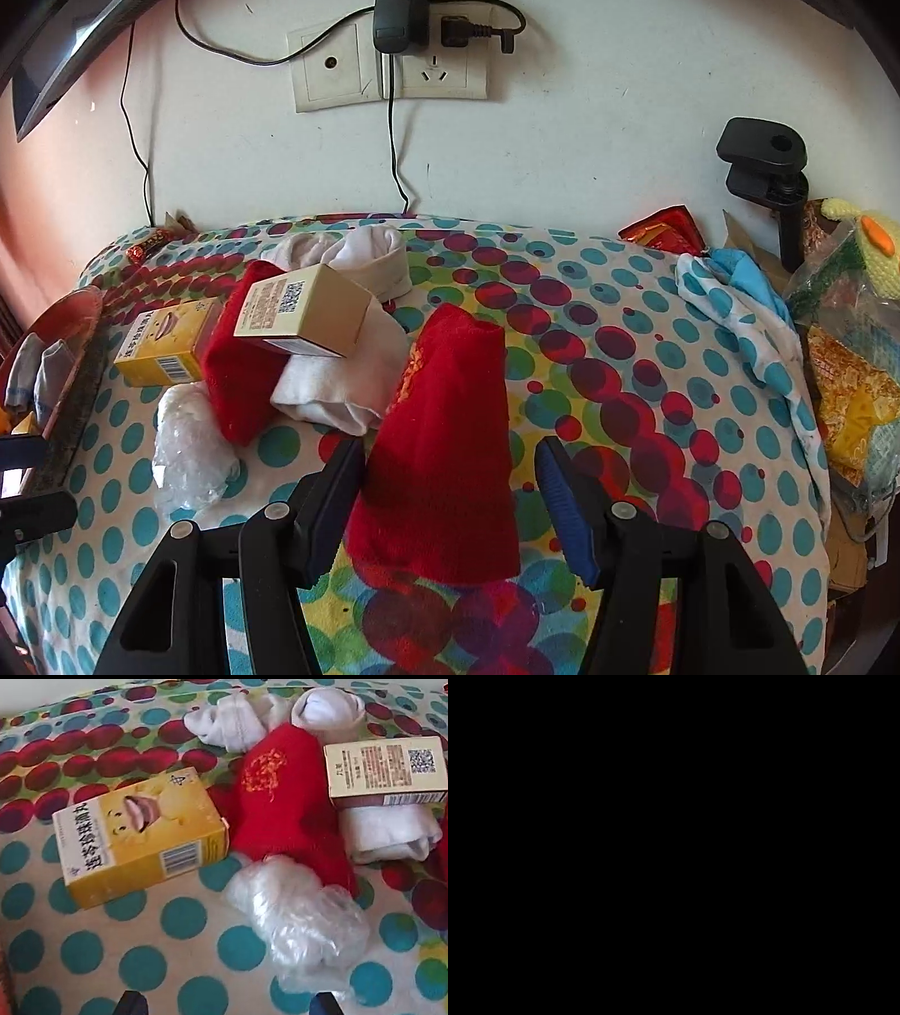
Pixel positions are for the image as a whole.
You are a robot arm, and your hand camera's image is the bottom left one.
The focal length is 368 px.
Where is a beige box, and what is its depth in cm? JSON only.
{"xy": [385, 770], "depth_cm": 15.8}
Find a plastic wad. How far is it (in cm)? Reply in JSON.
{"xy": [298, 917], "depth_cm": 15.6}
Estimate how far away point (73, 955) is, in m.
0.180
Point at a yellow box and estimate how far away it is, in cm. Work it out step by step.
Pixel: (137, 840)
Opposite edges: (60, 864), (215, 807)
Size in the image = sqrt((215 - 60)^2 + (864 - 807)^2) = 165 px
Real size: about 8.5 cm
Depth = focal length * real size / size in the image = 368 * 8.5 / 165 = 19.0 cm
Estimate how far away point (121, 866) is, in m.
0.173
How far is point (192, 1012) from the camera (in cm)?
17.0
